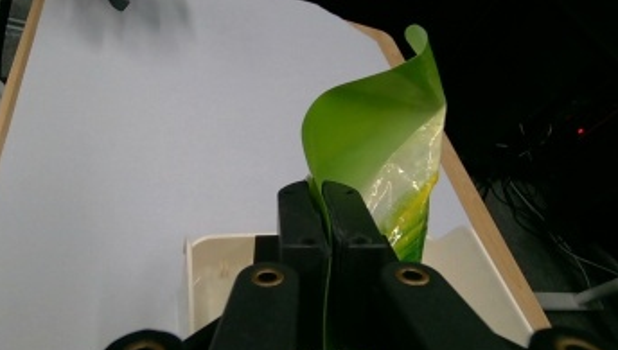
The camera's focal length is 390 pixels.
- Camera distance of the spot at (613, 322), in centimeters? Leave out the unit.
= 163.5
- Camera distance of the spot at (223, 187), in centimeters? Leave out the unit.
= 37.4
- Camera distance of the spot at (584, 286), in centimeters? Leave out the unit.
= 171.6
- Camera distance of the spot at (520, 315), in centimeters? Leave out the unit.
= 29.6
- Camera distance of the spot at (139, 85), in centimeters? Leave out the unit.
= 40.7
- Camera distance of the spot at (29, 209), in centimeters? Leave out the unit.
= 28.2
